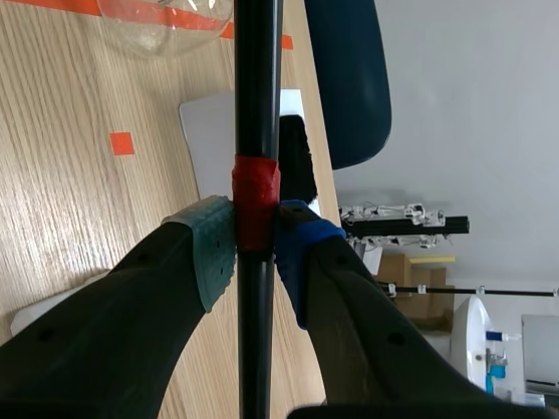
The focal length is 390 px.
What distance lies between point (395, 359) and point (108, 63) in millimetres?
345

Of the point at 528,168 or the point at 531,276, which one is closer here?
the point at 528,168

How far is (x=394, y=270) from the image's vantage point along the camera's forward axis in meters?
2.475

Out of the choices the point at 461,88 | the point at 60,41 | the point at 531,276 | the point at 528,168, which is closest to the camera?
the point at 60,41

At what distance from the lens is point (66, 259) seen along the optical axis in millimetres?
294

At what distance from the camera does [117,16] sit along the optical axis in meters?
0.329

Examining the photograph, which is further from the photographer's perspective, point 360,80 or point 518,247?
point 518,247

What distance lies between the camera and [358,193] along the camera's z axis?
2.171 m

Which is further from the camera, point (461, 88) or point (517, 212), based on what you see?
point (517, 212)

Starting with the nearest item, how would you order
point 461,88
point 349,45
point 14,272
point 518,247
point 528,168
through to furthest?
point 14,272, point 349,45, point 461,88, point 528,168, point 518,247

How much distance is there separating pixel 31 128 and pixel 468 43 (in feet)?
4.650

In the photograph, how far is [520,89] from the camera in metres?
1.383

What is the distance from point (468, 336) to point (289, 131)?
7.152 feet

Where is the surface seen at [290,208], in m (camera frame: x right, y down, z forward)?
(0.003, 0.000, 0.118)

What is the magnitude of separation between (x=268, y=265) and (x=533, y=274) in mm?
2725

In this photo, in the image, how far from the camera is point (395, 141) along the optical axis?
176.1 cm

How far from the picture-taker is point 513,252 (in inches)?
86.66

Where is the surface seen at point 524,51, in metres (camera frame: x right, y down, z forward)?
(0.826, -0.534, 1.276)

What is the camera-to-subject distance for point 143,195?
0.353m

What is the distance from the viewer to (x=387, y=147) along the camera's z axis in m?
1.806

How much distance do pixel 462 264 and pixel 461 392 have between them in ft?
8.817

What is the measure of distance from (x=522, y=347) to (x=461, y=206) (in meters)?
1.149

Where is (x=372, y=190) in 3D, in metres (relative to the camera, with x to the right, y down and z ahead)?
(0.503, -0.101, 2.104)
